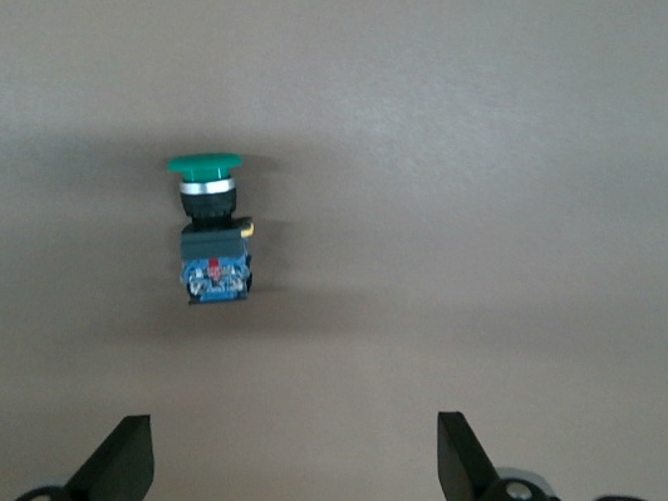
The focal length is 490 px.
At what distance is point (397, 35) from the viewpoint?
26.1 centimetres

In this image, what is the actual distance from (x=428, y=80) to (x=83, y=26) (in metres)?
0.19

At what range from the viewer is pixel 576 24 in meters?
0.26

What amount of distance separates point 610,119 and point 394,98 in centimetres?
12.5

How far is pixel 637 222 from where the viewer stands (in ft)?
0.96

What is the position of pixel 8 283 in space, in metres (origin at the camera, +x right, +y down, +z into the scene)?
(-0.193, 0.019, 0.283)

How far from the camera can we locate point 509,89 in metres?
0.27

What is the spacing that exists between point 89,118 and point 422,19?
0.623 feet

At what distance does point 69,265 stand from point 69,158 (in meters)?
0.06

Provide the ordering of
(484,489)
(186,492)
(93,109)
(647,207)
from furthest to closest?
(186,492) > (647,207) > (93,109) > (484,489)

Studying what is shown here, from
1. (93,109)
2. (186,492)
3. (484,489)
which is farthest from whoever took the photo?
(186,492)

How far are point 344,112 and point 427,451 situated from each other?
22.2 centimetres

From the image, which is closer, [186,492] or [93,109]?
[93,109]

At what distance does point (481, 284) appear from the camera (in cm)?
29.6

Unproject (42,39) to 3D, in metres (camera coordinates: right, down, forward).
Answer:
(-0.156, -0.113, 0.254)

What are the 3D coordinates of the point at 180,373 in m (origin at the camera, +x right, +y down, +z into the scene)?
(-0.096, 0.076, 0.300)

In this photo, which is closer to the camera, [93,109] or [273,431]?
[93,109]

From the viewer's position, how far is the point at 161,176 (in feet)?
0.90

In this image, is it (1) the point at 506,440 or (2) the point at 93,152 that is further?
(1) the point at 506,440

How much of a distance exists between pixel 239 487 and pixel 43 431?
5.13 inches

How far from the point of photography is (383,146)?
275mm

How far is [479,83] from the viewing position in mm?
269

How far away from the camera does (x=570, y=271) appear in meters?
0.30
